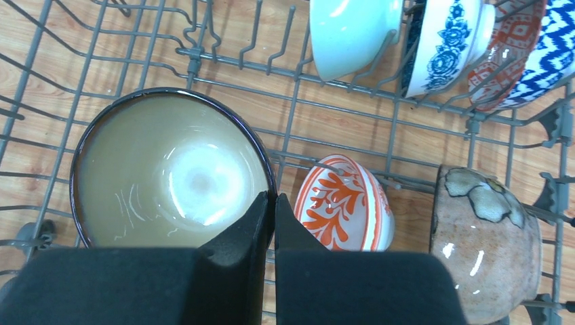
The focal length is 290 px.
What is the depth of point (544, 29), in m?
0.21
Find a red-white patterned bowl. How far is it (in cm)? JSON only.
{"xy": [340, 210], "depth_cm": 27.4}
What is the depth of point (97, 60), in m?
0.33
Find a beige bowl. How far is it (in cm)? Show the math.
Position in the image: (485, 244)
Opposite edges: (430, 242), (541, 251)
Apparent size = √((541 − 430)² + (251 − 242)²) = 111 px
True size ≈ 7.9 cm
Distance from the camera = focal length × true size ÷ apparent size = 290 × 7.9 ÷ 111 = 20.6 cm
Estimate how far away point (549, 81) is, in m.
0.23
